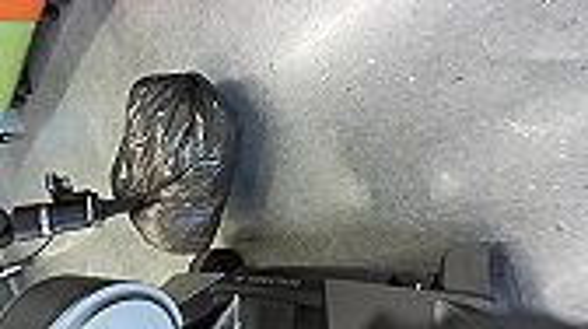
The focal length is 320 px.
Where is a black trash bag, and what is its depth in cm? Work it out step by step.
Location: (173, 169)
Opposite edges: (161, 246), (186, 76)
Apparent size = √((186 - 161)² + (246 - 76)²) = 172 px
Actual size ≈ 33.3 cm
Depth = focal length × actual size / apparent size = 320 × 33.3 / 172 = 62.0 cm
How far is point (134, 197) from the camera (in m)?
0.614
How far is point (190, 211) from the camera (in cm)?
61.1
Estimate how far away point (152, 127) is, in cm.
55.4
